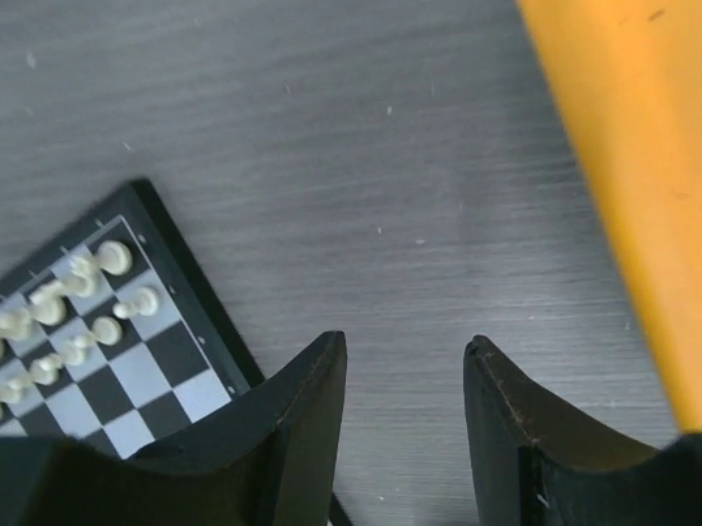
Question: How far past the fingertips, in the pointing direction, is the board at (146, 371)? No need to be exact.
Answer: Still 8 cm.

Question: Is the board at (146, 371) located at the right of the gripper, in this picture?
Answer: no

